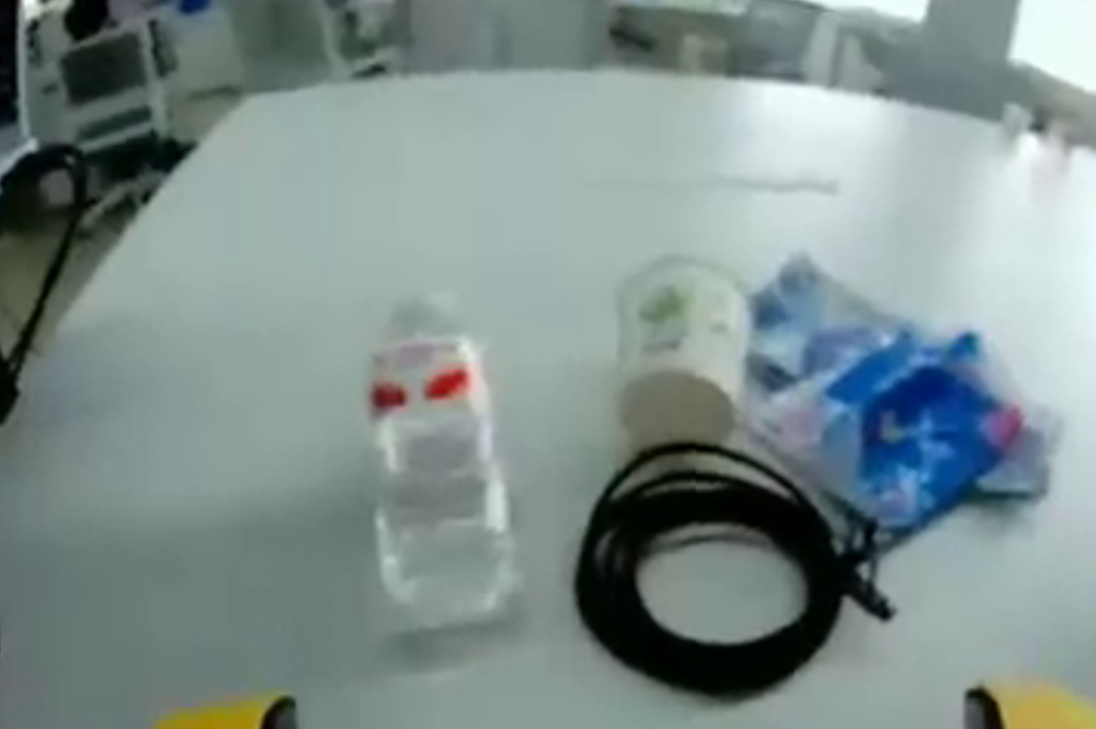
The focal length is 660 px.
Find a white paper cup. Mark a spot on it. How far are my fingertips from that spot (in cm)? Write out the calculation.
Where the fingertips would meet: pixel (598, 677), depth ≈ 12.4 cm
White paper cup: pixel (681, 312), depth ≈ 30.1 cm
Ahead = object depth − fingertip depth = 30.1 − 12.4 = 17.7 cm
Right of the fingertips ≈ 3.6 cm
Down from the fingertips ≈ -10.3 cm
Straight-line distance = √(ahead² + right² + down²) = √(17.7² + 3.6² + (-10.3)²) = 20.8 cm
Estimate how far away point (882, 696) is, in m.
0.220
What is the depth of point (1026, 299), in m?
0.505
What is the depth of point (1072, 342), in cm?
45.6
